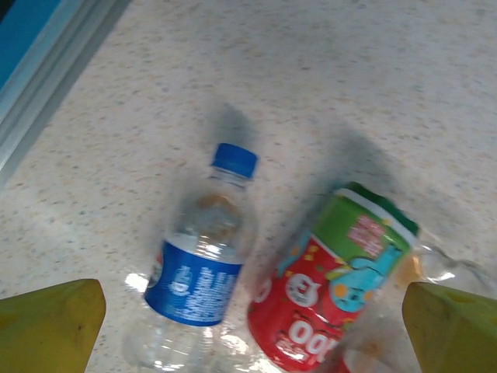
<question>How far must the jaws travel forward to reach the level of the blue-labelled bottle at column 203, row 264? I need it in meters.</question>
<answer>About 0.071 m.</answer>
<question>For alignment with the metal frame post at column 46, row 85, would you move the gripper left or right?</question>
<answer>That's left.</answer>
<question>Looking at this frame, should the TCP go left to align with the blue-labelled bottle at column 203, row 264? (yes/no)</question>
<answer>yes</answer>
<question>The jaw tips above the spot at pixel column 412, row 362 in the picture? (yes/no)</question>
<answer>Yes.</answer>
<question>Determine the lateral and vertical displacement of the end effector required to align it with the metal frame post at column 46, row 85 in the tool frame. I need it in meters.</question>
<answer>Move 0.153 m left and 0.038 m up.</answer>
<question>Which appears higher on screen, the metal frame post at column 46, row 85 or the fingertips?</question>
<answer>The metal frame post at column 46, row 85 is higher in the image.</answer>
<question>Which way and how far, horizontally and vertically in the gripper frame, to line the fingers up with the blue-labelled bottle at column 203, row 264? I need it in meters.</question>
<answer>Go 0.029 m left and 0.050 m down.</answer>
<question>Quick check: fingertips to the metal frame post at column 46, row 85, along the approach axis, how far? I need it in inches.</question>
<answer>The metal frame post at column 46, row 85: 6.3 in.</answer>
